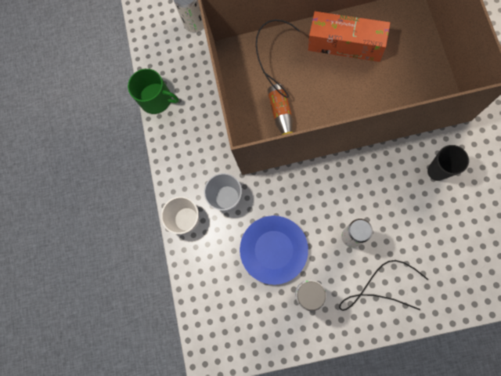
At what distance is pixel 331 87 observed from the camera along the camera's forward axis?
1.156 metres

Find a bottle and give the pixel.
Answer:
(280, 110)

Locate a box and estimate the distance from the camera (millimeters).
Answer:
[348,36], 1100 millimeters

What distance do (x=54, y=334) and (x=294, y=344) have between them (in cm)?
118.2

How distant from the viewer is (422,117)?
3.227 feet

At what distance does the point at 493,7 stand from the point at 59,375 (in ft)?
6.406

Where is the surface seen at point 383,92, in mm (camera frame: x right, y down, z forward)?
(348, -251, 1140)

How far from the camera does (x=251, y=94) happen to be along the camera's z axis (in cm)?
117.2

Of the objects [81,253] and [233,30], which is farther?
[81,253]

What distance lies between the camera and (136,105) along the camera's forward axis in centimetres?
194.9

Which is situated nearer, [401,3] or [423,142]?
[423,142]

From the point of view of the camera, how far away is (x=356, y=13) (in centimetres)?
119.5

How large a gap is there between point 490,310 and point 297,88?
0.715m

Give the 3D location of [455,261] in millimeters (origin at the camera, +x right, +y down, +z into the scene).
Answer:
(490, 174, 1037)

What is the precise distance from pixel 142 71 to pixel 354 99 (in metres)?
0.558

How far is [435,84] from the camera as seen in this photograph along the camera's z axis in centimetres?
113.2

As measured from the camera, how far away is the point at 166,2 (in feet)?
4.132

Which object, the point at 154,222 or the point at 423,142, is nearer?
the point at 423,142

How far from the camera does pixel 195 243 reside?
1102mm
